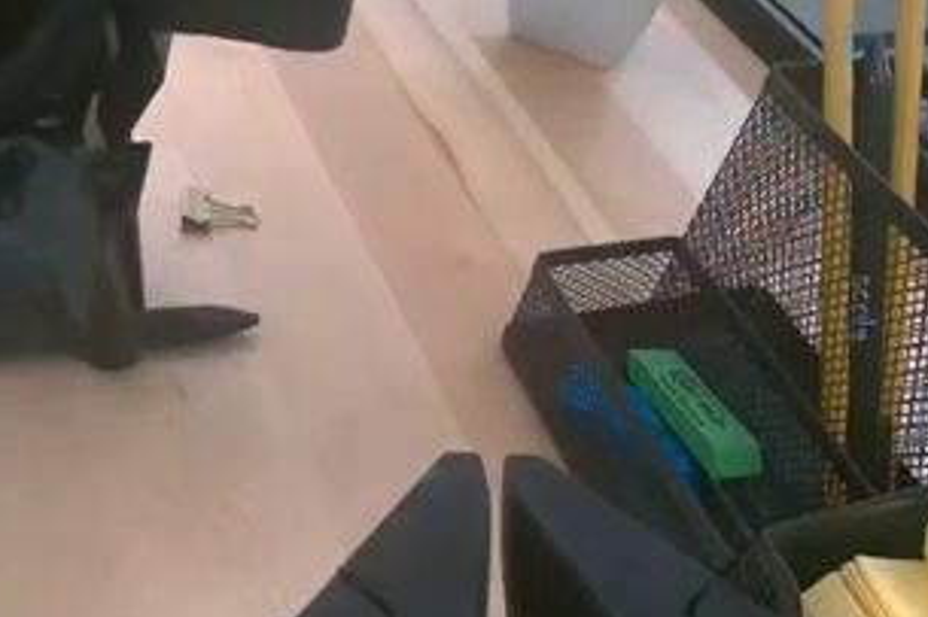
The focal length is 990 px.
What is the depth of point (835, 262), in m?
0.276
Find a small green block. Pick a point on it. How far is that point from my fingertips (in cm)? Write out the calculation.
Where the fingertips would meet: pixel (502, 513), depth: about 10.9 cm
Small green block: pixel (722, 445), depth: about 27.7 cm
Ahead = object depth - fingertip depth = 27.7 - 10.9 = 16.8 cm
Right of the fingertips: about 7.8 cm
Down from the fingertips: about 0.9 cm
Straight-line distance = sqrt(ahead^2 + right^2 + down^2) = sqrt(16.8^2 + 7.8^2 + 0.9^2) = 18.5 cm
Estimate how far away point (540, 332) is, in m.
0.297
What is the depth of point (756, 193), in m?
0.302
